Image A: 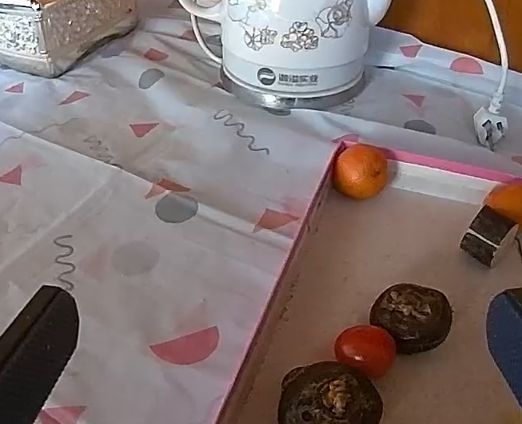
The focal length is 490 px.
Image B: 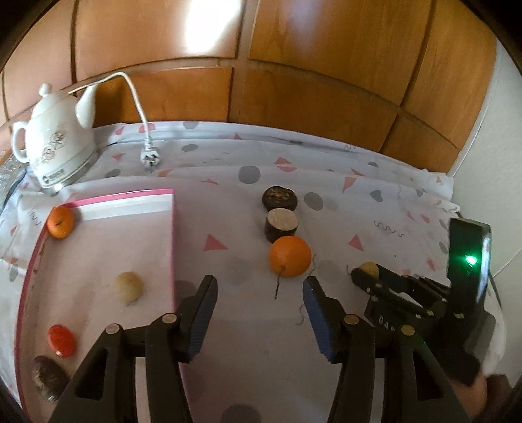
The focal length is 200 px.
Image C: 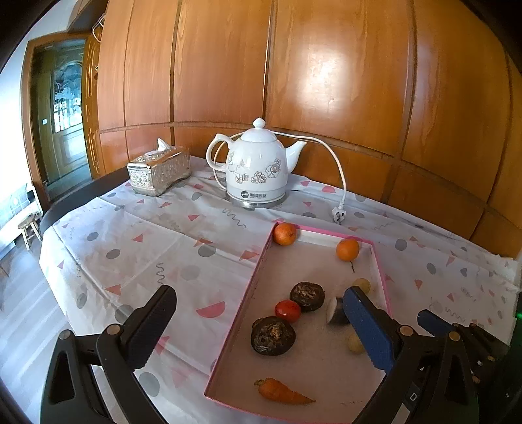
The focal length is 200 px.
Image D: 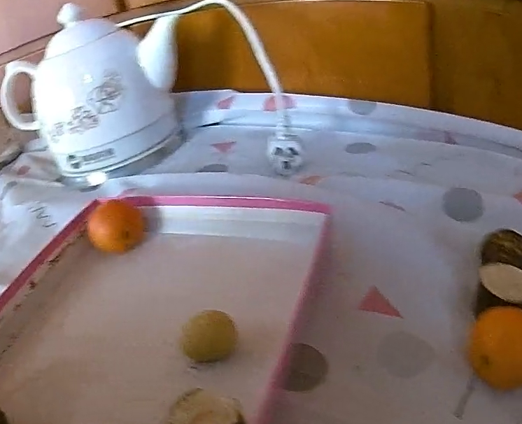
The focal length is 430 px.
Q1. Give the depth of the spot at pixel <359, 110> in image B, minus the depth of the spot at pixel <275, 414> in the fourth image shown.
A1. 7 in

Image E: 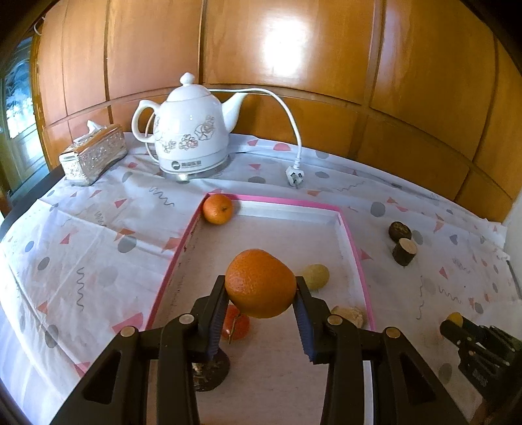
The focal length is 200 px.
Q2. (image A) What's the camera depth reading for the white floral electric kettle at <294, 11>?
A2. Approximately 16 in

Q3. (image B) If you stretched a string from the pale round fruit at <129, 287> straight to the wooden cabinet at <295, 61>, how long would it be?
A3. Approximately 17 in

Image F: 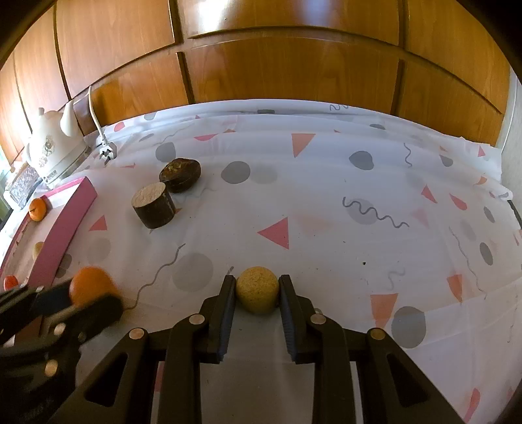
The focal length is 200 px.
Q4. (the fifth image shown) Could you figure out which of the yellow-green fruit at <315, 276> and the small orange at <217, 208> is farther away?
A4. The small orange

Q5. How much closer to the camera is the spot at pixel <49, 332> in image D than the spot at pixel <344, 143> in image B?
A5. 7 in

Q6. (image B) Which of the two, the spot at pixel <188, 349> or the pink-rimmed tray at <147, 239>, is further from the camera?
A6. The pink-rimmed tray at <147, 239>

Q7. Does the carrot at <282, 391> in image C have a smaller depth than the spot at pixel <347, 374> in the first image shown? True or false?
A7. True

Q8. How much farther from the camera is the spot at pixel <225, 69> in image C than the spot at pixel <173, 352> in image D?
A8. 10 in

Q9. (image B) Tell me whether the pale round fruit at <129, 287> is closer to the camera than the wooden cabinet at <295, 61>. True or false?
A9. True

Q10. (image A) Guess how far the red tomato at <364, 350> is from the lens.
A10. Approximately 9 in

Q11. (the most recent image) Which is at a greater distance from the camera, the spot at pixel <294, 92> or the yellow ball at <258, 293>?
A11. The spot at pixel <294, 92>

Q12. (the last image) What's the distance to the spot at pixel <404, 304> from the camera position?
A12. Approximately 4 in

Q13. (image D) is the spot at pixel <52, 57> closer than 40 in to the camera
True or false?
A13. True

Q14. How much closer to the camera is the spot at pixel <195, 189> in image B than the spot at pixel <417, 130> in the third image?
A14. 4 in

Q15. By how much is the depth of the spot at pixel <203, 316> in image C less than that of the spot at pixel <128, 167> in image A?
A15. 6 in

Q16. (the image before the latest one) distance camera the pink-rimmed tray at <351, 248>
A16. Approximately 8 in

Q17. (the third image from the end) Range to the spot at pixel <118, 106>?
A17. Approximately 16 in

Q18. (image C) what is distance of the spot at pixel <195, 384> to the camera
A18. Approximately 6 in

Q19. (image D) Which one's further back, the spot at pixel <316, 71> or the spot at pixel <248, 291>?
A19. The spot at pixel <316, 71>

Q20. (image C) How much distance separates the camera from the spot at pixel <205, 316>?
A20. Approximately 9 in

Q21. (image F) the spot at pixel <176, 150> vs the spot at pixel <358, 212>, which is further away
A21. The spot at pixel <176, 150>

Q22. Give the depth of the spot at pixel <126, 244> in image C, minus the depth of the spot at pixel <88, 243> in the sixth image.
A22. 7 in

